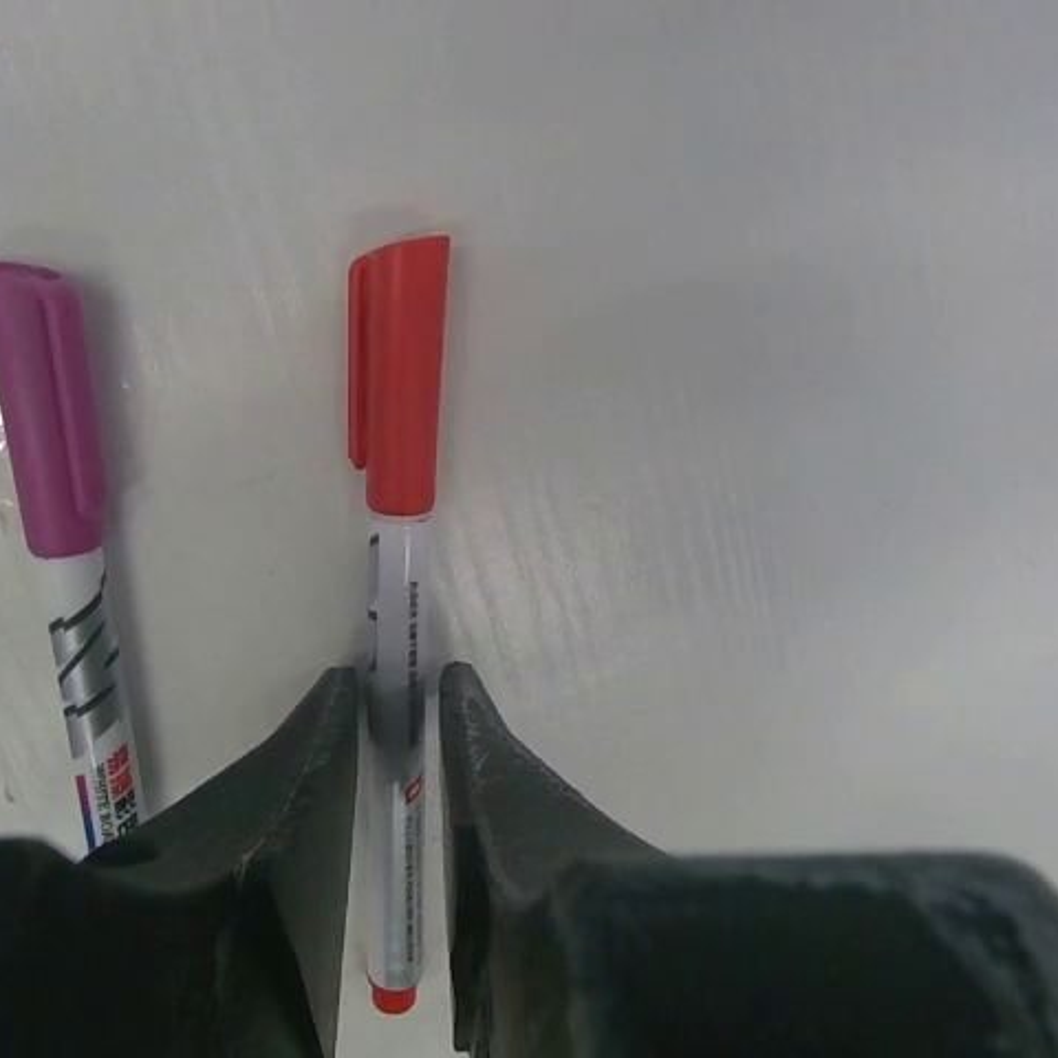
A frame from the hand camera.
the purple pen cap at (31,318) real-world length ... 4 centimeters
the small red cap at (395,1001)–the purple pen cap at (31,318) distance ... 14 centimeters
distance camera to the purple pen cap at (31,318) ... 12 centimeters
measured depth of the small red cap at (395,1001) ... 17 centimeters
